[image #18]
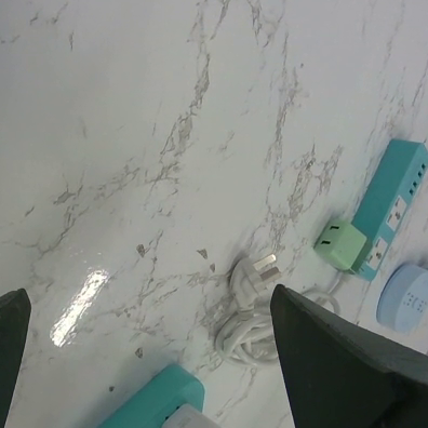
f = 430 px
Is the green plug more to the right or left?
right

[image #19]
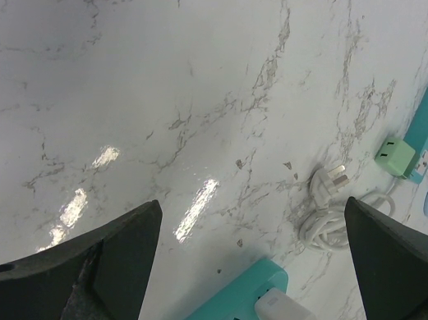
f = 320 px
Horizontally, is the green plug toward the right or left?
right

